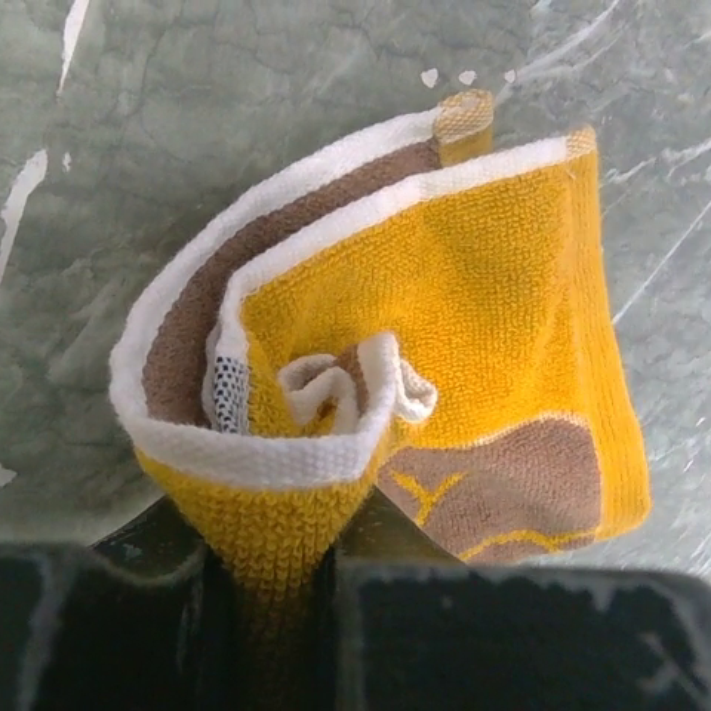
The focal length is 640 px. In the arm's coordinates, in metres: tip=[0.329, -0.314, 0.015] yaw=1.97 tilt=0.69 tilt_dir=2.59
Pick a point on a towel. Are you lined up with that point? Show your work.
Towel: at (368, 347)
Going straight down, the gripper lands at: (274, 414)
Offset right in the image ≈ 0.011 m
Offset up in the image ≈ 0.024 m
Image right, in the arm's axes = (cos(yaw), sin(yaw)) = (cos(1.97), sin(1.97)) = (-0.389, 0.921)
Image up, in the arm's axes = (-sin(yaw), cos(yaw)) = (-0.921, -0.389)
Move = offset right * image right + offset up * image up = 0.011 * (-0.389, 0.921) + 0.024 * (-0.921, -0.389) = (-0.026, 0.001) m
New position = tip + move = (0.329, -0.314) + (-0.026, 0.001) = (0.303, -0.313) m
Length of the move = sqrt((-0.026)^2 + 0.001^2) = 0.026 m
Lined up (within 0.02 m)? 0.026 >= 0.02, so no
